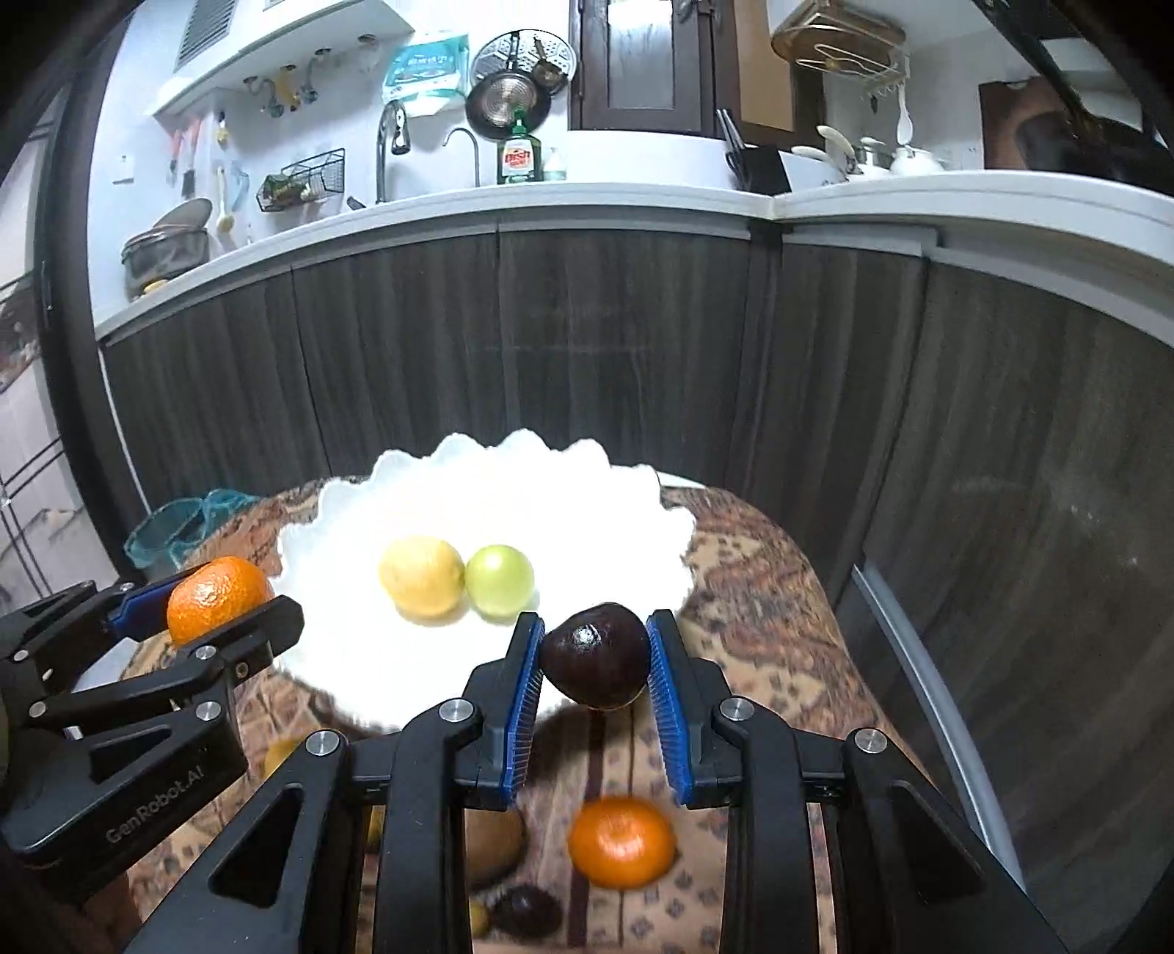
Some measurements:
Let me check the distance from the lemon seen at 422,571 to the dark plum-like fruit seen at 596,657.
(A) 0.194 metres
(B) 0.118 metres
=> A
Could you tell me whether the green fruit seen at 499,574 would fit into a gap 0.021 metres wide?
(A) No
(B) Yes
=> A
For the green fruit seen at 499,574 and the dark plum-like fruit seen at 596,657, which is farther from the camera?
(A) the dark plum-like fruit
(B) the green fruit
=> B
